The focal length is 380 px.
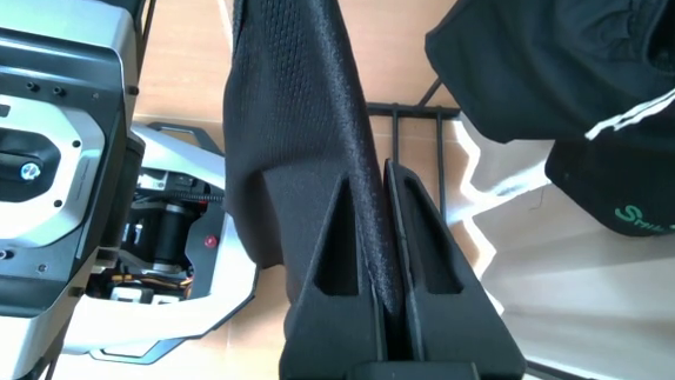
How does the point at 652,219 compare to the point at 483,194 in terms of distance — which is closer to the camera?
the point at 652,219

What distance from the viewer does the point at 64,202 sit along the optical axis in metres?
0.38

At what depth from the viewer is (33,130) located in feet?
1.27

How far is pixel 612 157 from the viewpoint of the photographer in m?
0.59

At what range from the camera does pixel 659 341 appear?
0.65 meters

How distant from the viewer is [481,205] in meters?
1.26

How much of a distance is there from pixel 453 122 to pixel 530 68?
2.535ft

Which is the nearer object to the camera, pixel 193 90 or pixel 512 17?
pixel 512 17

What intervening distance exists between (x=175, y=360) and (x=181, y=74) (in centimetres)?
90.6

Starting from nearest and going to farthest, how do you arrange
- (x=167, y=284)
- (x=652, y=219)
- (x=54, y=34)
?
(x=54, y=34) < (x=652, y=219) < (x=167, y=284)

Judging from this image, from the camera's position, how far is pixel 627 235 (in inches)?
27.17

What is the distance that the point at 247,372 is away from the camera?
112.1cm

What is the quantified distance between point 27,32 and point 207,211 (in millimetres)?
747

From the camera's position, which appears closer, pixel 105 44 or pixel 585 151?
pixel 105 44

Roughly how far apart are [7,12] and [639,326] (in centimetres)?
105.9

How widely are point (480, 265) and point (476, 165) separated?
0.33 metres

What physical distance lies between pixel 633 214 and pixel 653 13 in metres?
0.39

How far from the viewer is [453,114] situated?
4.325ft

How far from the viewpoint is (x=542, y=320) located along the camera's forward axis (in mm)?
1008

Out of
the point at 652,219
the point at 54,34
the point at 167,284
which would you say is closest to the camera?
the point at 54,34

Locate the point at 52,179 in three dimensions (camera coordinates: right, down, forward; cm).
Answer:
(-28.8, -1.1, 39.0)

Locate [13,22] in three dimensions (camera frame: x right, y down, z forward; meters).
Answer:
(-0.336, -0.173, 0.401)

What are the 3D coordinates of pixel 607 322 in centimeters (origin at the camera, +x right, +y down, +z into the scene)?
(57.0, 28.1, 78.2)
